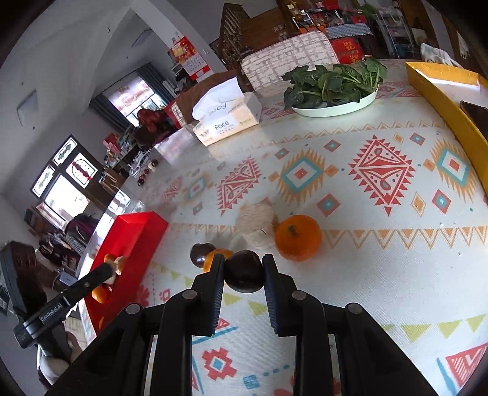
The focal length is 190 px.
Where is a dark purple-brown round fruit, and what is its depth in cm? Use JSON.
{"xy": [244, 270], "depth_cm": 10.8}
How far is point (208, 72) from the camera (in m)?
2.062
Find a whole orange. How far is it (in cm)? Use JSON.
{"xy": [298, 238], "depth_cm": 12.5}
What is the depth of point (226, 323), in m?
0.143
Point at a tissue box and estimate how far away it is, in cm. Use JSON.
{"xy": [227, 122], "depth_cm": 35.0}
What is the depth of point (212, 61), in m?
2.019
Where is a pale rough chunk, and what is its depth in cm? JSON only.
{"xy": [258, 224], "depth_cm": 15.2}
